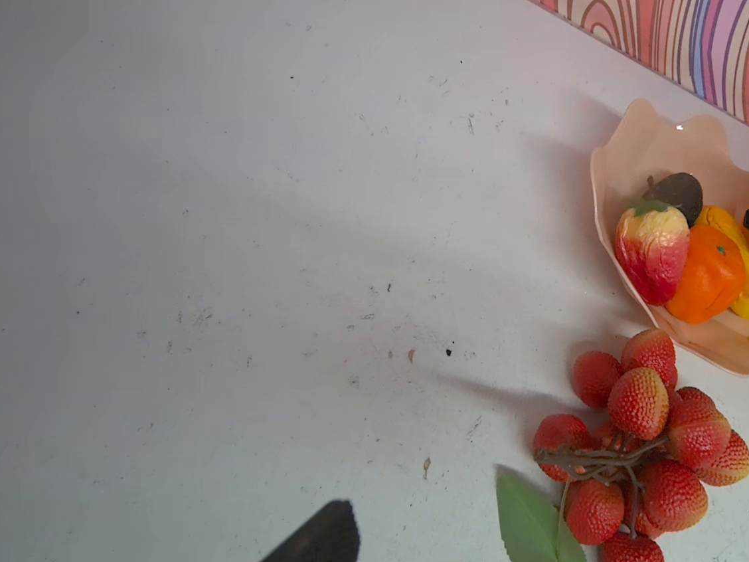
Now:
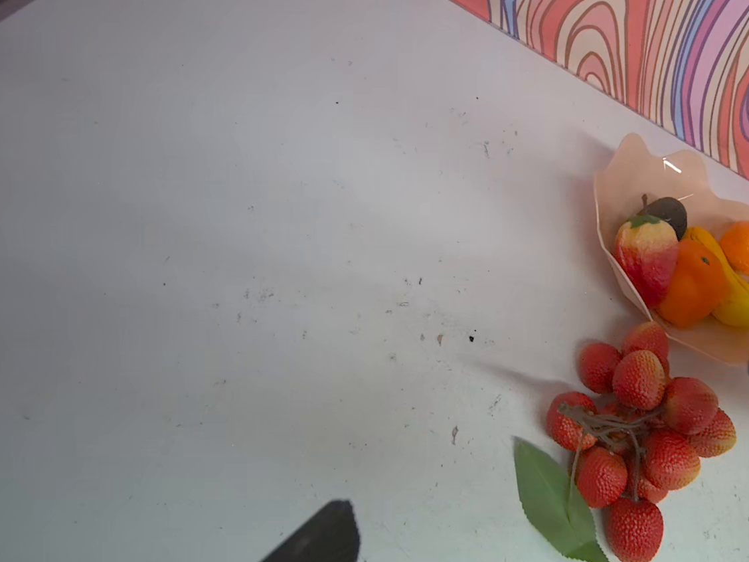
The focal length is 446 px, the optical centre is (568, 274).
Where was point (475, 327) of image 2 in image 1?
[452, 339]
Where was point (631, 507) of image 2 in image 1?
[627, 548]
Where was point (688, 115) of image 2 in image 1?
[708, 69]
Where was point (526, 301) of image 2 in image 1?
[514, 303]
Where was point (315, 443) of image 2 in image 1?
[259, 491]
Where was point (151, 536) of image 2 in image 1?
out of view
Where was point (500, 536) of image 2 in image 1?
out of view
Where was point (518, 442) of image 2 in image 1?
[501, 470]
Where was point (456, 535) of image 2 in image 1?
out of view
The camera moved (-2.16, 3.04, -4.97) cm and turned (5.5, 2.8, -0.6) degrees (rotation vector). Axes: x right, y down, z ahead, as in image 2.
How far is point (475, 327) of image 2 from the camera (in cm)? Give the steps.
Same point in image 1: (452, 339)
Lens distortion: small
Corrected for the turn = (452, 339) rotated by (-5.5, -2.8, 0.6) degrees = (425, 383)
Parallax in y = 383 - 327 = 56 px
Pixels from centre = 383 - 274 = 109 px
Depth = (focal length * move down - pixels from centre * move ahead) / parallax = (446 * 3.04 - 109 * (-4.97)) / 56 = (1355.84 - (-541.73)) / 56 = 1897.57 / 56 = 33.9 cm
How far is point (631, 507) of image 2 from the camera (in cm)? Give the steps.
Same point in image 1: (627, 548)
Lens distortion: small, but non-square pixels can throw off triangulation
Estimated depth ~ 30.1 cm
